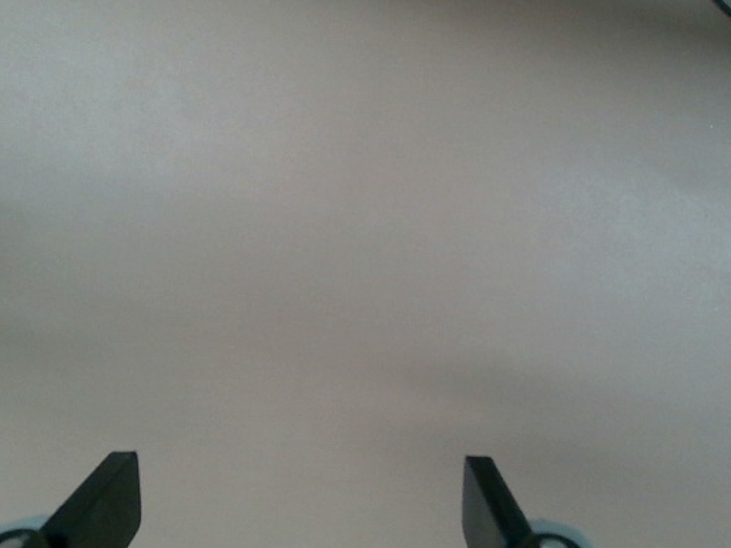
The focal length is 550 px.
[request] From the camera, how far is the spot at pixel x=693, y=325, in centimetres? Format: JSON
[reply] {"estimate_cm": 60.4}
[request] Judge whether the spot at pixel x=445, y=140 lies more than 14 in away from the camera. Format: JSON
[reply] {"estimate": true}
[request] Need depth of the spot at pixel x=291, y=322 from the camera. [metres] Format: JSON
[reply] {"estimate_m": 0.575}
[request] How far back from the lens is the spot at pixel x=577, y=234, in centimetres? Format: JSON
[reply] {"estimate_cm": 58.6}
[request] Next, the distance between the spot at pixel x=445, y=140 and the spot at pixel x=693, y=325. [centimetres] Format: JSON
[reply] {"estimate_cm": 33.4}
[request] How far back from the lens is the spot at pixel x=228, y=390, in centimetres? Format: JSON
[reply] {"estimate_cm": 57.7}
